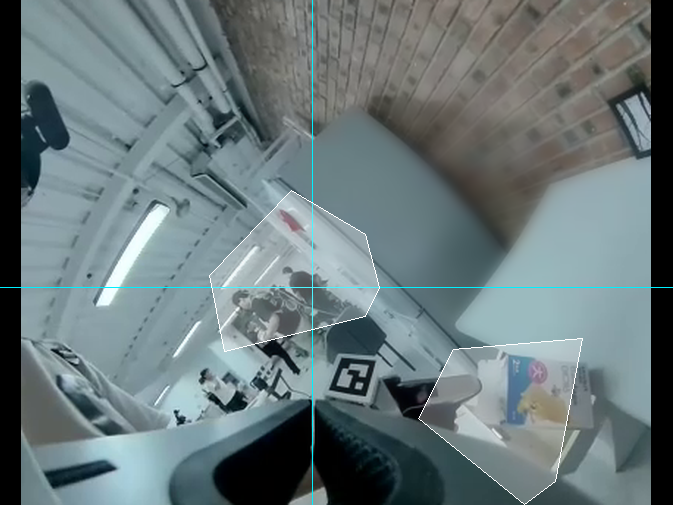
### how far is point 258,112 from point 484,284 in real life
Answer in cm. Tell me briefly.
Close to 224.8 centimeters.

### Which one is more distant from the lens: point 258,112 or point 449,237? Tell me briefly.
Point 258,112.

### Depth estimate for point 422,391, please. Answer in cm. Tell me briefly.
Estimated at 22.4 centimeters.

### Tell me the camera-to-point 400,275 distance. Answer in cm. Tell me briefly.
90.1 centimeters.

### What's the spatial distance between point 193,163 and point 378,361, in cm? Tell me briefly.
They're about 256.5 centimeters apart.

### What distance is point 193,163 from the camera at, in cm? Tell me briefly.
The depth is 202.4 centimeters.

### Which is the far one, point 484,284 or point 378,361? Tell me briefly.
My answer is point 484,284.

